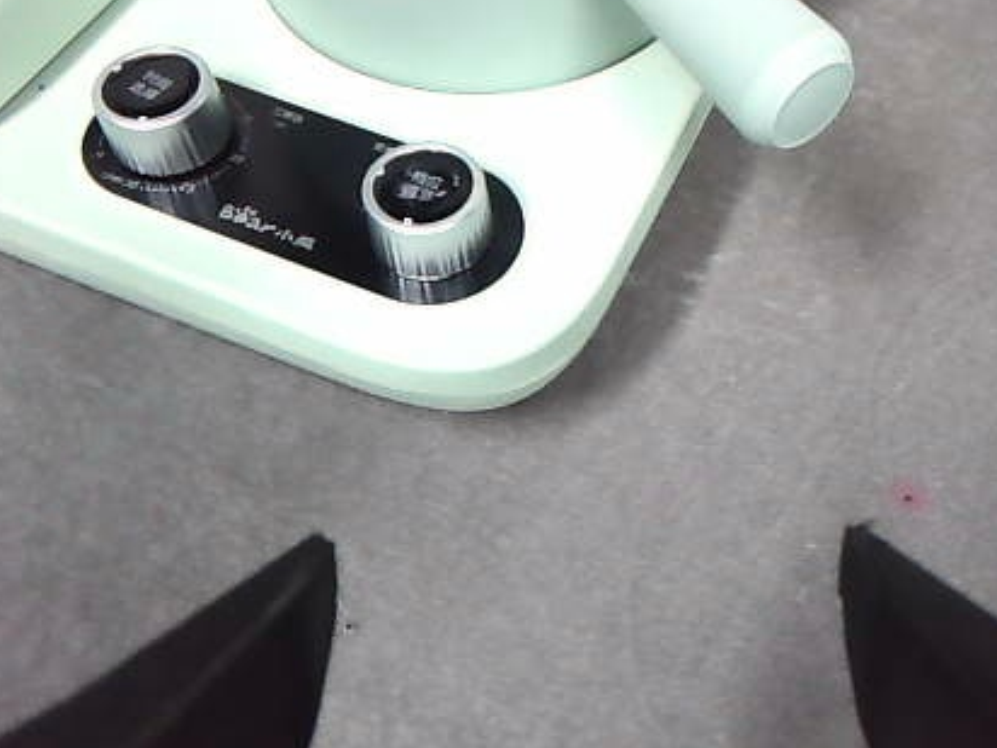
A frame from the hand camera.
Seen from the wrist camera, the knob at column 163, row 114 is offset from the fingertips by 0.118 m to the left.
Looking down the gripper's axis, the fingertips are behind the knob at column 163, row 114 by 0.201 m.
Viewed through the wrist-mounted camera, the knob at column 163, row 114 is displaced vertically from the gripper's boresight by 0.011 m up.
